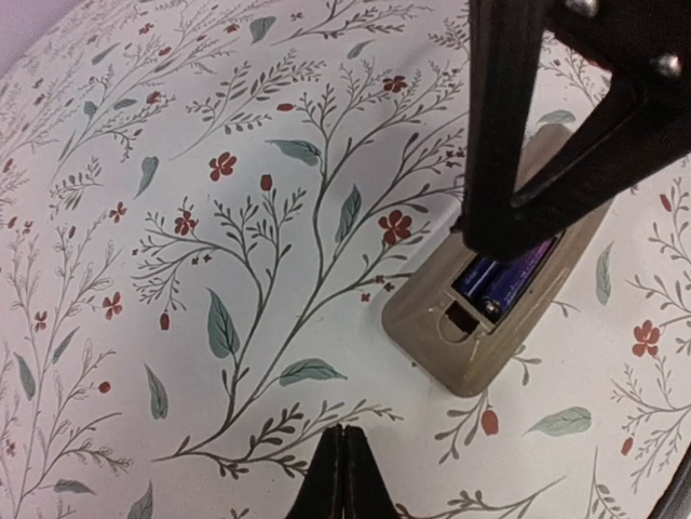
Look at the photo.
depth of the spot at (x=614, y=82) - 3.0 in
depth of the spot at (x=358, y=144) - 7.0 in
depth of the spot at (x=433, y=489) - 4.8 in
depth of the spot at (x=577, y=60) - 7.3 in
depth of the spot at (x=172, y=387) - 5.8 in
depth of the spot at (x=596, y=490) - 4.3 in
